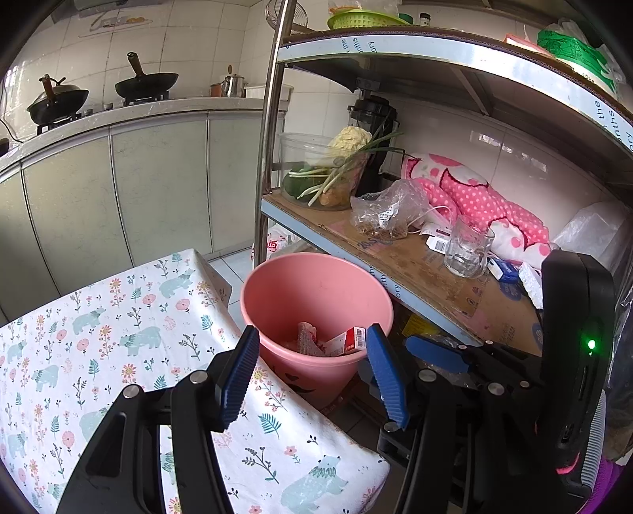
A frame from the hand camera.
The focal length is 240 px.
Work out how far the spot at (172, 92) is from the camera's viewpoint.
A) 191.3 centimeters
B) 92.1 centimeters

B) 92.1 centimeters

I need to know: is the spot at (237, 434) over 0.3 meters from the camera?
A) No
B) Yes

A) No

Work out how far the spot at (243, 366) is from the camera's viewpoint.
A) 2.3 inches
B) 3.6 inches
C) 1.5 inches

B) 3.6 inches

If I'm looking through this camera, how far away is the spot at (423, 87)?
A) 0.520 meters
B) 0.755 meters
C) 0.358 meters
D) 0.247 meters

A) 0.520 meters

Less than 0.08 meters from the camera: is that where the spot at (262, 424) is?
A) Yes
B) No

B) No

